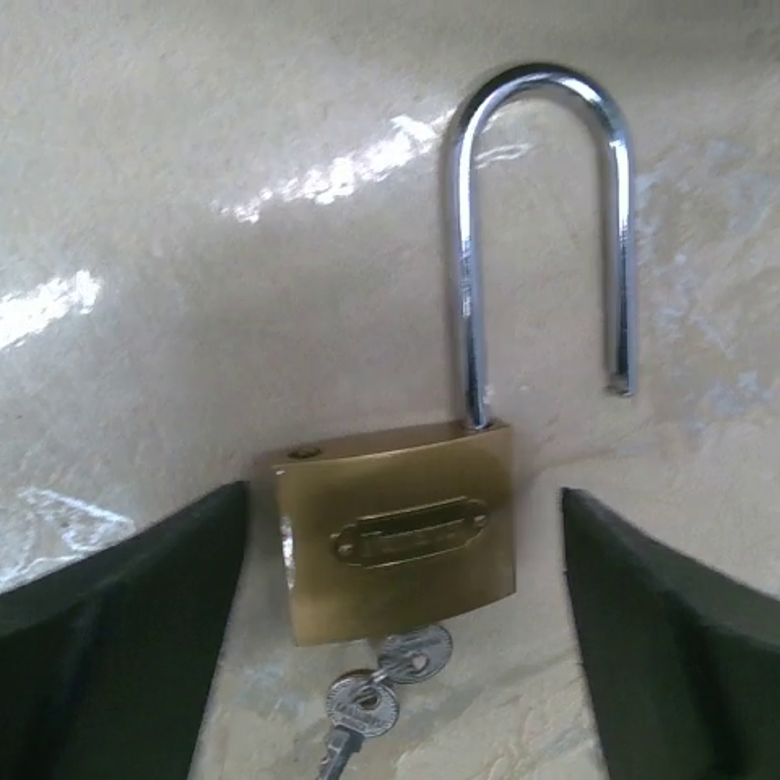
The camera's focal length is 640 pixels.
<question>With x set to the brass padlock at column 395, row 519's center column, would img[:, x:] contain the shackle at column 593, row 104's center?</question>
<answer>yes</answer>
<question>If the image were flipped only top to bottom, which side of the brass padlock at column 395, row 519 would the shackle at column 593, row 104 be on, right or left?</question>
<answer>right</answer>
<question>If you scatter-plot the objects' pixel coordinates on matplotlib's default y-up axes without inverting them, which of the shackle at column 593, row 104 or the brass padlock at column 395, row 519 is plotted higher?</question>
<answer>the brass padlock</answer>
